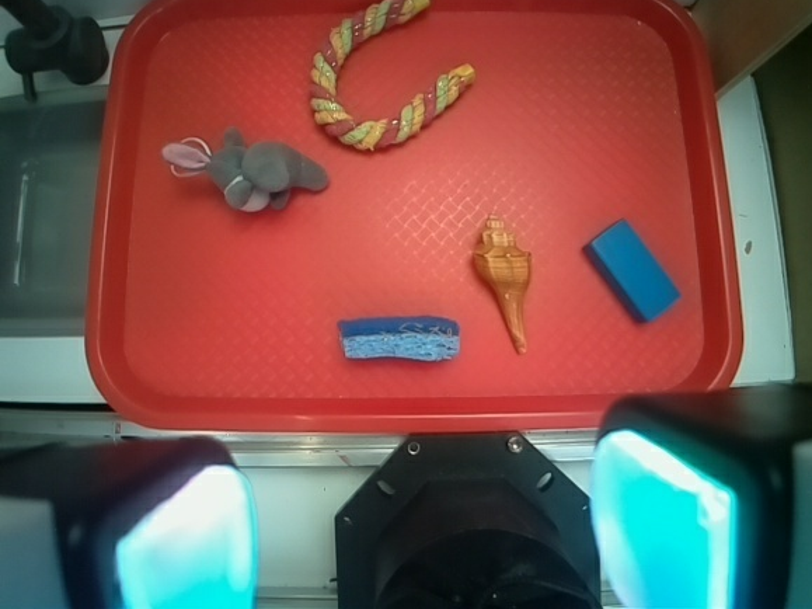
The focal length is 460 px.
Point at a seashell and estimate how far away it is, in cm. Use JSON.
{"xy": [504, 279], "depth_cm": 31.8}
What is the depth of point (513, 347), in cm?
32.9
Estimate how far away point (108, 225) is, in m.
0.333
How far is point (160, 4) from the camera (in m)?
0.354
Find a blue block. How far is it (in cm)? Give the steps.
Location: (631, 271)
Edges: (612, 288), (654, 257)
Size in the image = sqrt((654 - 612)**2 + (288 - 257)**2) = 52 px
True size ~ 3.7 cm
Depth = focal length * true size / size in the image = 460 * 3.7 / 52 = 32.7 cm
